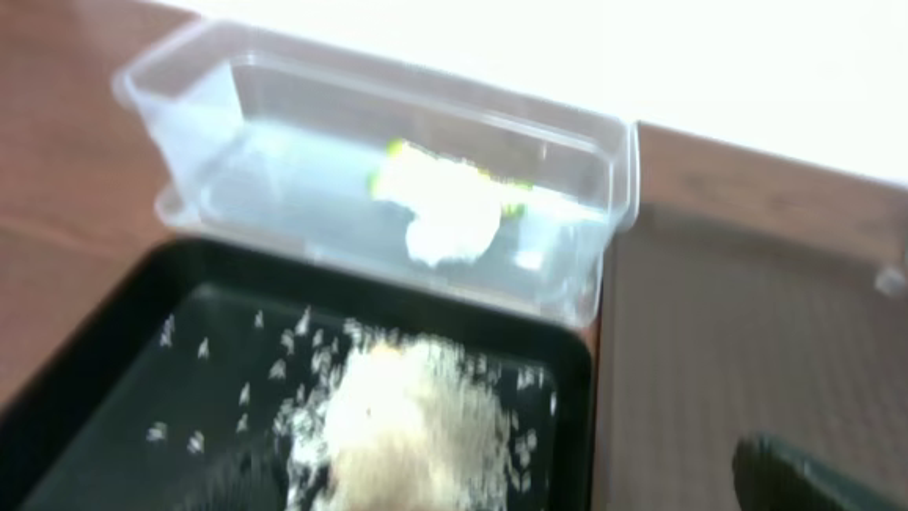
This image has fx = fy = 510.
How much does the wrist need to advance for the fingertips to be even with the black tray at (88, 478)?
11.0 centimeters.

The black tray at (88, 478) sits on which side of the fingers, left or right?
I'm going with left.

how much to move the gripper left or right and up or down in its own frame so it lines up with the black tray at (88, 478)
The gripper should go 20.5 centimeters to the left and 12.3 centimeters down.

